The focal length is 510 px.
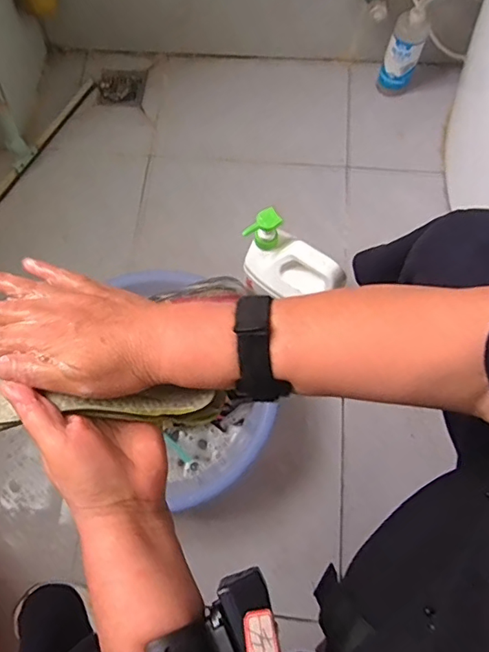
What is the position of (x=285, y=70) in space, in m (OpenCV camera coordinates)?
(0.085, -0.549, 1.097)

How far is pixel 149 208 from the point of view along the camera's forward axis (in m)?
0.993

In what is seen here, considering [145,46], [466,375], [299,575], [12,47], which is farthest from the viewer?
[145,46]

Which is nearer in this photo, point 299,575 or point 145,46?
point 299,575

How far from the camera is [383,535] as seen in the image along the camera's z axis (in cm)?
41.4

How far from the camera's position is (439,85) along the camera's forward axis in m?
1.110

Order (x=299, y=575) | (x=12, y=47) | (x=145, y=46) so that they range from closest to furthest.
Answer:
(x=299, y=575)
(x=12, y=47)
(x=145, y=46)

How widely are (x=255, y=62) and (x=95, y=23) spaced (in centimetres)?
35.2

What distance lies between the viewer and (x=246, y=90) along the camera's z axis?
1.070 m

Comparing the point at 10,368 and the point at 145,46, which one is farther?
the point at 145,46

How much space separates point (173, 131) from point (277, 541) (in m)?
0.807

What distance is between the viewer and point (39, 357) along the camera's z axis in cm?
32.8

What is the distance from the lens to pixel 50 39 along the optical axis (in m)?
1.101

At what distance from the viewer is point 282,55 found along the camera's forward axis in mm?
1105

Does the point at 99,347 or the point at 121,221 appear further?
the point at 121,221

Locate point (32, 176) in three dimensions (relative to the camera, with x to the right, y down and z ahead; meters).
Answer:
(-0.427, -0.301, 0.990)

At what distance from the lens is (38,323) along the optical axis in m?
0.337

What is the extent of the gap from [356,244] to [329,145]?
230 mm

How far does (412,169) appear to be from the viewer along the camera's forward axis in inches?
40.29

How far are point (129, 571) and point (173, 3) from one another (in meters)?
1.078

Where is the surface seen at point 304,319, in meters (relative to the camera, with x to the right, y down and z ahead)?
(0.036, -0.004, 0.312)

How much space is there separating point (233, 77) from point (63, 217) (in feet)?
1.556

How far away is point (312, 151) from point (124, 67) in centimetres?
46.7
